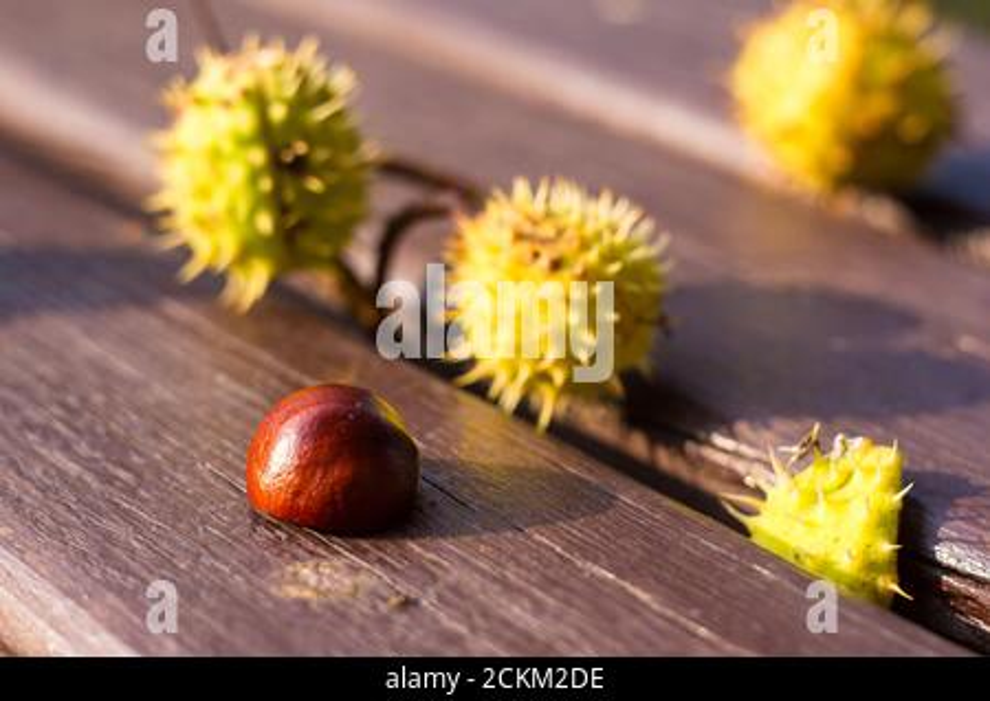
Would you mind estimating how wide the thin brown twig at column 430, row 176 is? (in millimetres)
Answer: 4 millimetres
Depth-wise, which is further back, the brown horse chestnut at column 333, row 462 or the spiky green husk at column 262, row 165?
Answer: the spiky green husk
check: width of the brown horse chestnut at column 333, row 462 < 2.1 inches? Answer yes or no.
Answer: yes
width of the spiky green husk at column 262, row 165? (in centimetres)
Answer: 4.3 centimetres
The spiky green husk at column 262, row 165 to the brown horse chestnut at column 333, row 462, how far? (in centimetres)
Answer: 9.0 centimetres
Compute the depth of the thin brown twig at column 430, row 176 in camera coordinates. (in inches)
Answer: 18.2 inches
